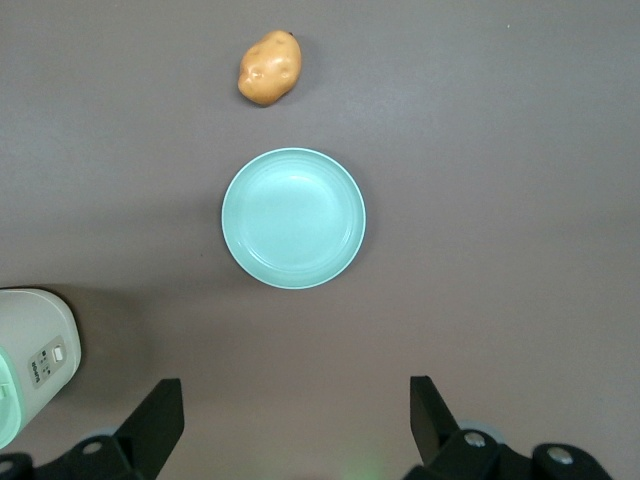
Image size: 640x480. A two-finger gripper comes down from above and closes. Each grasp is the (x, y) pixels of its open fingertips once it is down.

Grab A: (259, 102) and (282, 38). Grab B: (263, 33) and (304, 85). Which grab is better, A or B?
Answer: B

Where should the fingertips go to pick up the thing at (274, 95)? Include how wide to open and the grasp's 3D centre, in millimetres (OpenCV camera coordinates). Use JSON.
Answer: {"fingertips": [[249, 42], [293, 99]], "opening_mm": 88, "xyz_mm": [-68, -219, 496]}

